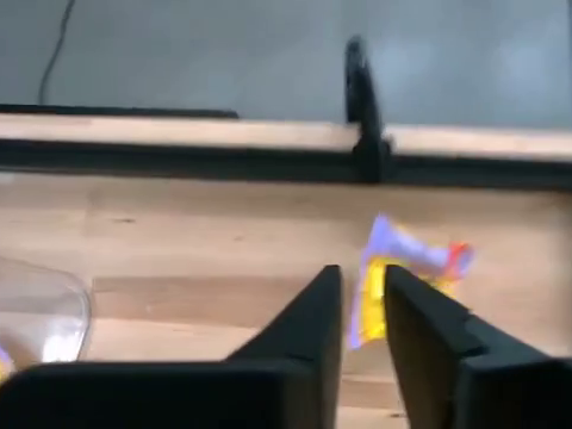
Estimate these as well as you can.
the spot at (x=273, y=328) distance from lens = 6.9 centimeters.
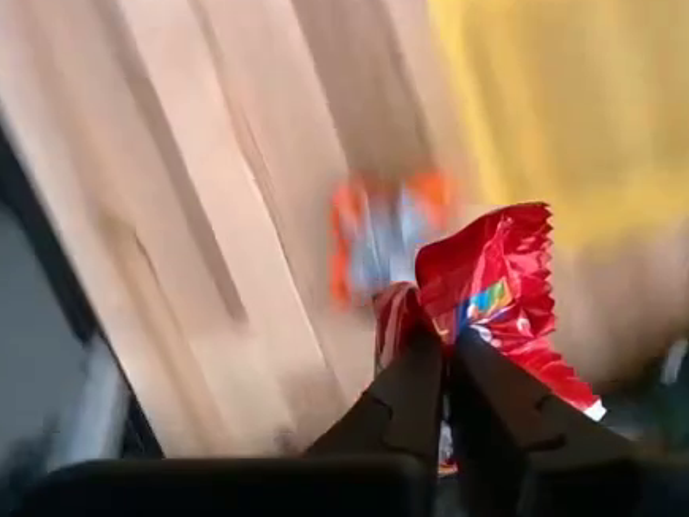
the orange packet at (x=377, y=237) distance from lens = 26.4 centimeters.
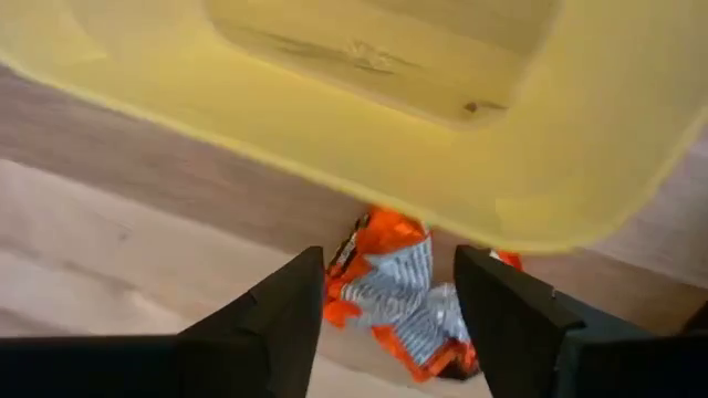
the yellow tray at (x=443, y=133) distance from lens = 12.5 centimeters.
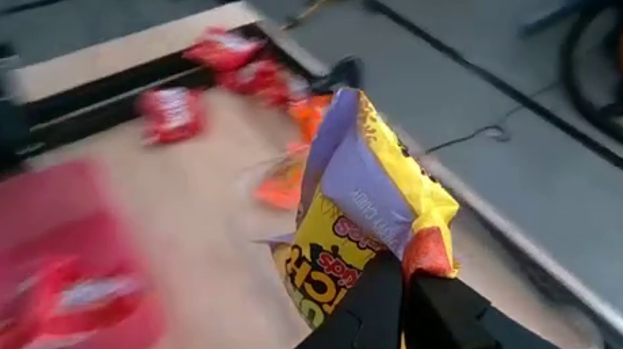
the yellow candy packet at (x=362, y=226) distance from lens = 10.6 centimeters.
